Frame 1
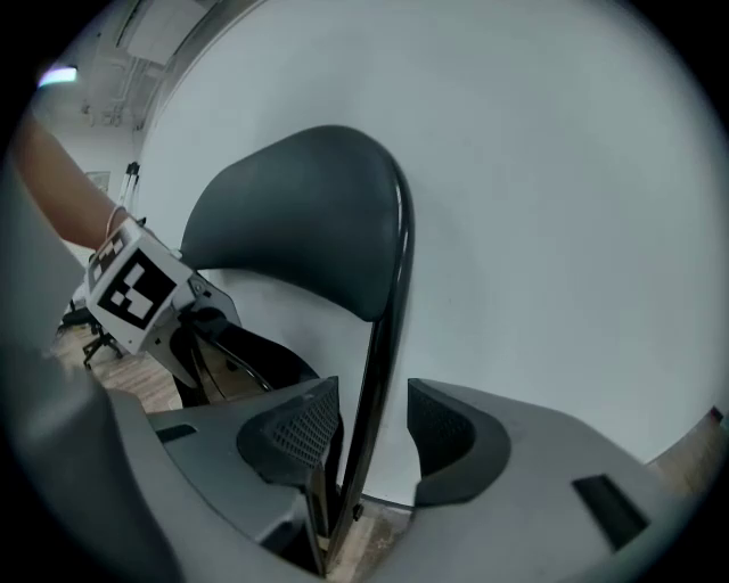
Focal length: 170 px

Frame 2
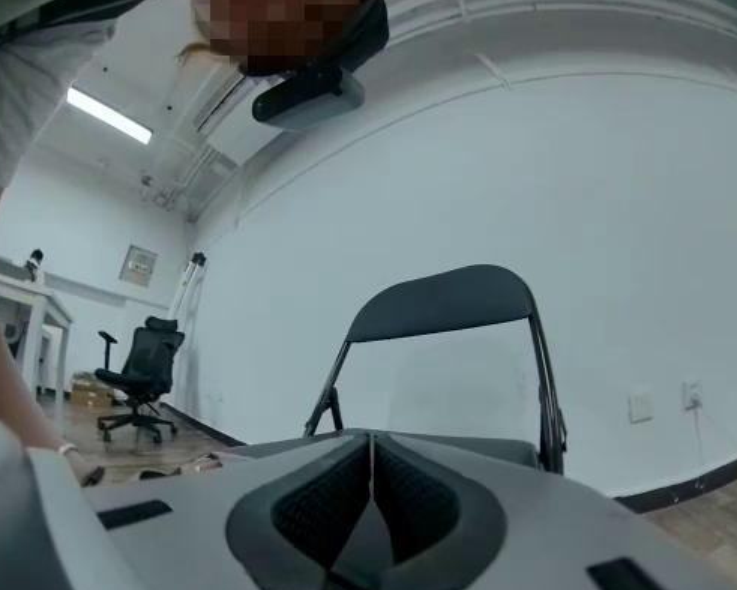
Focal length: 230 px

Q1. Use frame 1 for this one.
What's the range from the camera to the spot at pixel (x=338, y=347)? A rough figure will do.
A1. ~23 cm

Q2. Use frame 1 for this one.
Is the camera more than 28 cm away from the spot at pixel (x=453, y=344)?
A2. no

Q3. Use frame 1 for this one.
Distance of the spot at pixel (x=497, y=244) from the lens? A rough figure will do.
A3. ~15 cm

